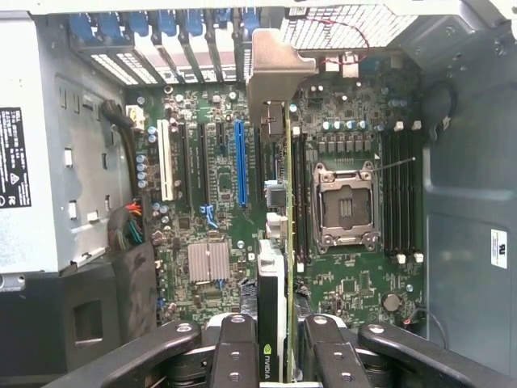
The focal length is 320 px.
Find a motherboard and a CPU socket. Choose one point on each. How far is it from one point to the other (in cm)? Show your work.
Motherboard: pixel (214, 177), depth ≈ 35.4 cm
CPU socket: pixel (345, 210), depth ≈ 36.0 cm
Offset in the image plane ≈ 15.2 cm
Depth offset = 36.0 - 35.4 = 0.6 cm
Distance = sqrt(offset in the image plane^2 + depth offset^2) = sqrt(15.2^2 + 0.6^2) = 15.2 cm
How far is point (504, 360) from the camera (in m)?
0.253
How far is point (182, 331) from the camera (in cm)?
9.5
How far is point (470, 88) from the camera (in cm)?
28.0
